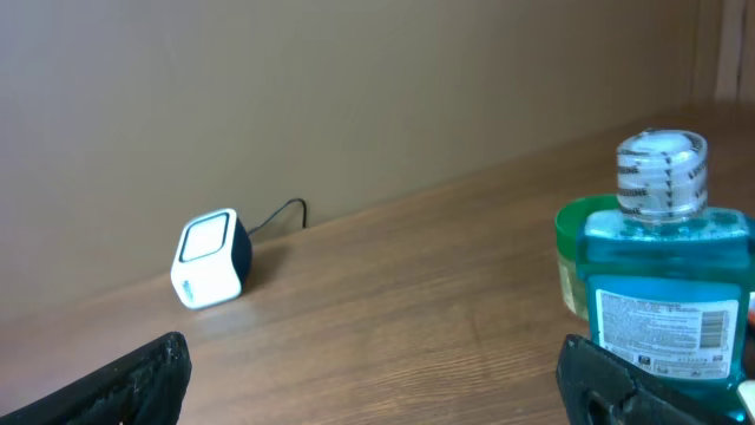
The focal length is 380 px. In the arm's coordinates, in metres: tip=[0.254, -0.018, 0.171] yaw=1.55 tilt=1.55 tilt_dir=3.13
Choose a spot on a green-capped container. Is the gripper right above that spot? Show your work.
Green-capped container: pixel (572, 289)
Where the gripper would land: below the image
Offset right in the image: about 0.112 m
Offset up in the image: about 0.173 m
Image right, in the arm's axes = (cos(yaw), sin(yaw)) = (cos(1.55), sin(1.55)) = (0.021, 1.000)
Image up, in the arm's axes = (-sin(yaw), cos(yaw)) = (-1.000, 0.021)
Move = offset right * image right + offset up * image up = 0.112 * (0.021, 1.000) + 0.173 * (-1.000, 0.021) = (-0.171, 0.116) m
New position = tip + move = (0.254, -0.018) + (-0.171, 0.116) = (0.083, 0.098) m
Length of the move = sqrt((-0.171)^2 + 0.116^2) = 0.207 m
Lined up (within 0.02 m)? 0.207 >= 0.02, so no
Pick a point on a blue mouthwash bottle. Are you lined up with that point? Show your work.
Blue mouthwash bottle: pixel (664, 248)
Where the gripper would land: below the image
Offset right in the image: about 0.122 m
Offset up in the image: about 0.083 m
Image right, in the arm's axes = (cos(yaw), sin(yaw)) = (cos(1.55), sin(1.55)) = (0.021, 1.000)
Image up, in the arm's axes = (-sin(yaw), cos(yaw)) = (-1.000, 0.021)
Move = offset right * image right + offset up * image up = 0.122 * (0.021, 1.000) + 0.083 * (-1.000, 0.021) = (-0.080, 0.124) m
New position = tip + move = (0.254, -0.018) + (-0.080, 0.124) = (0.174, 0.106) m
Length of the move = sqrt((-0.080)^2 + 0.124^2) = 0.148 m
Lined up (within 0.02 m)? 0.148 >= 0.02, so no
